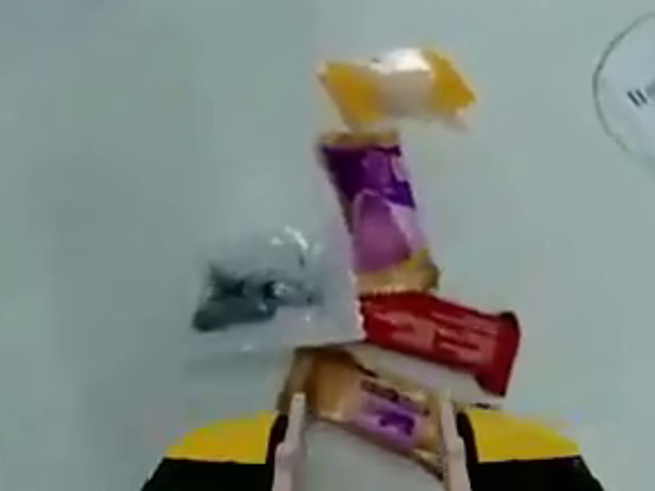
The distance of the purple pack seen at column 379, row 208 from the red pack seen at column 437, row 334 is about 59 mm.
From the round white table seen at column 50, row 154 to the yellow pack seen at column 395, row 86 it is 192 mm.
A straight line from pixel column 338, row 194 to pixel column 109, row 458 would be 163 mm long.
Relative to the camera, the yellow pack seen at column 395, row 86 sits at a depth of 233 mm.
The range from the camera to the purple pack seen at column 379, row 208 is 203 mm.
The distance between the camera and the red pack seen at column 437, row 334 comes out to 191 mm.
